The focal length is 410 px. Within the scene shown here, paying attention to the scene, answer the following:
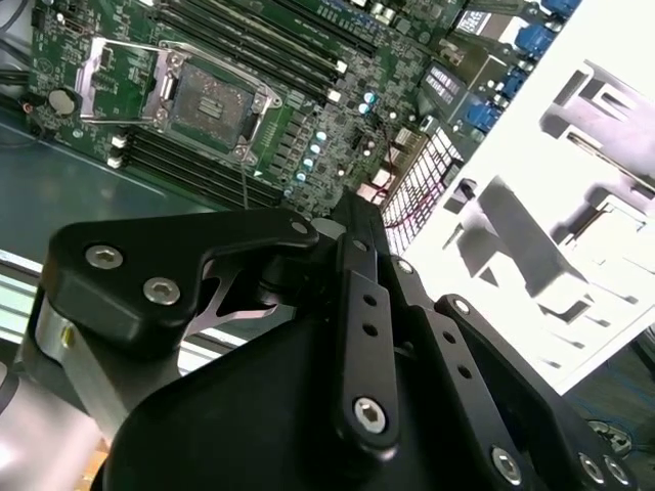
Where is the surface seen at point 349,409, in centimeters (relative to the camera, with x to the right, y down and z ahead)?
(0.4, 2.5, 6.2)

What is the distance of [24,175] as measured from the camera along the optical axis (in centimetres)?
30.7

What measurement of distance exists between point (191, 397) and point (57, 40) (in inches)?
14.36

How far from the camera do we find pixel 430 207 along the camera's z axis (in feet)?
0.734

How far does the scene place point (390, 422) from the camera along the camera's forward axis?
63 millimetres

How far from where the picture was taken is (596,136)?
1.144ft

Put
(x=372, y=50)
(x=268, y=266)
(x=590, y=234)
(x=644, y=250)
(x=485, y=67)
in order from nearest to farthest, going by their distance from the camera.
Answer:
(x=268, y=266) < (x=485, y=67) < (x=372, y=50) < (x=590, y=234) < (x=644, y=250)

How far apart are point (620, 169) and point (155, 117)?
0.409m

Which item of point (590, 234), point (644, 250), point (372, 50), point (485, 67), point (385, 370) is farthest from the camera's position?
point (644, 250)

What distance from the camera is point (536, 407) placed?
89 millimetres

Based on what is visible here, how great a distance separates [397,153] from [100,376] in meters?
0.300

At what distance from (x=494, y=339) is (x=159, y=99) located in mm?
318

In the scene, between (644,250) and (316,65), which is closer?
(316,65)

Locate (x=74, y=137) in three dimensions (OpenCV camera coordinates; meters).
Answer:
(-0.222, -0.094, 0.355)

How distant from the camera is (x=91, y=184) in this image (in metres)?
0.337

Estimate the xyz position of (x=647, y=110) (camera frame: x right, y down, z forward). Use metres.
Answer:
(0.270, -0.111, 0.337)

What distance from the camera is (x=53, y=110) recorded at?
0.340 metres

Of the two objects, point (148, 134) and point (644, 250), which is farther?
point (644, 250)

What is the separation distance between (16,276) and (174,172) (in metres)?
0.156

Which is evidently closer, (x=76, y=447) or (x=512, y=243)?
(x=512, y=243)

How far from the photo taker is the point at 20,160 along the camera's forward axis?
0.320 meters

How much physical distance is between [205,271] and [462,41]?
0.248 meters

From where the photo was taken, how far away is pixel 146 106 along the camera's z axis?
32.8cm
